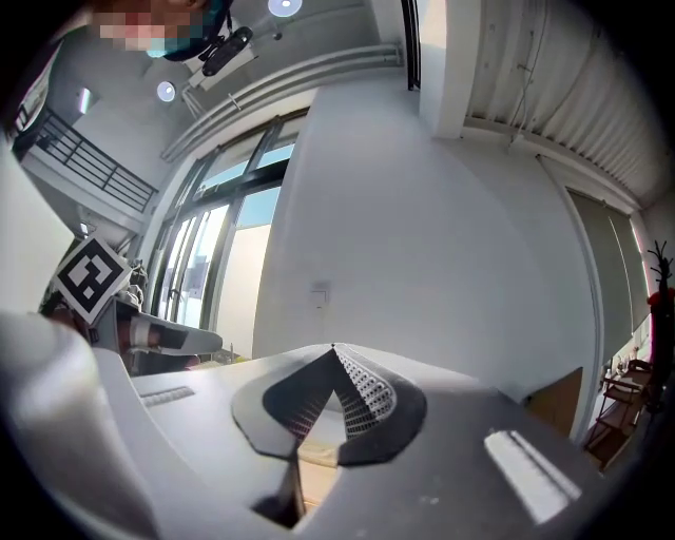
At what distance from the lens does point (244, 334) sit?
1.145 metres

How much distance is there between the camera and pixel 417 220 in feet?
2.446

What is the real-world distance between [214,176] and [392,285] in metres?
3.234

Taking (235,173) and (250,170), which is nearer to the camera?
(250,170)

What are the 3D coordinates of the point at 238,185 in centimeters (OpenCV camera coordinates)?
(-118.2, -98.0, 160.9)

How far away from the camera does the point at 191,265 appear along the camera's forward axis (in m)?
1.585

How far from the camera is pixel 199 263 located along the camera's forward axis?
1.538 metres

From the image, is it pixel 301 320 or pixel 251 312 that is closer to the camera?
pixel 301 320

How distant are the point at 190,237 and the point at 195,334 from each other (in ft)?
8.317

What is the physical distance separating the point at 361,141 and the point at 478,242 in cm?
104.8

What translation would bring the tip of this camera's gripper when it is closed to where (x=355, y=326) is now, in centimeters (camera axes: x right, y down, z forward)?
(9.0, 21.5, 57.6)

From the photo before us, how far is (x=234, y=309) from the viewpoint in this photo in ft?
4.085

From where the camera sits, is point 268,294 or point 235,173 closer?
point 268,294

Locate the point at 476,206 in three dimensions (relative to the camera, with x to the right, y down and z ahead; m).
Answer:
(0.766, -0.334, 0.681)

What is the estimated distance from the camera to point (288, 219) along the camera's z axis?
0.951 metres

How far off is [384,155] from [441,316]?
40.53 inches

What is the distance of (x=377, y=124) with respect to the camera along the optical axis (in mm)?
1049

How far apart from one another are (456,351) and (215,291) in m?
1.901

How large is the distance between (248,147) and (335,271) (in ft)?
9.521

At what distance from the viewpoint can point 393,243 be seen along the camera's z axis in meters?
0.747

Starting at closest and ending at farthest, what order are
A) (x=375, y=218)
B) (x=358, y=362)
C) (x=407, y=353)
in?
(x=358, y=362)
(x=407, y=353)
(x=375, y=218)

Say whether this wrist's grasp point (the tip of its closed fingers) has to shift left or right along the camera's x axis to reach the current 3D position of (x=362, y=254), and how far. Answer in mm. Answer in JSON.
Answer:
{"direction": "right", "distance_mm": 129}

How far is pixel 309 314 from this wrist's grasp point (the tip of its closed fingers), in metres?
0.686

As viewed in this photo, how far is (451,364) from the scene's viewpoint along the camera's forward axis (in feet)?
1.709

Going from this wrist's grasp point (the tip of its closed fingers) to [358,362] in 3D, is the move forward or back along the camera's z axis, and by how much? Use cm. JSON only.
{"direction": "back", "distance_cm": 2.1}

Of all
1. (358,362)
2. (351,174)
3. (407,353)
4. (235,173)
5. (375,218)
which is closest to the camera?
(358,362)

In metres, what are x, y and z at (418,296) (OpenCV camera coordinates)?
(0.355, 0.133, 0.648)
